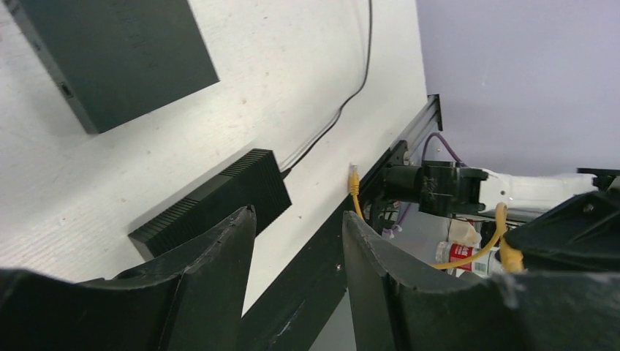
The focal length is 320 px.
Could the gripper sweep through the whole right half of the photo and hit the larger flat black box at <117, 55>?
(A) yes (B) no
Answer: B
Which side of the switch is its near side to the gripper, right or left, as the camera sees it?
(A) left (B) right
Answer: B
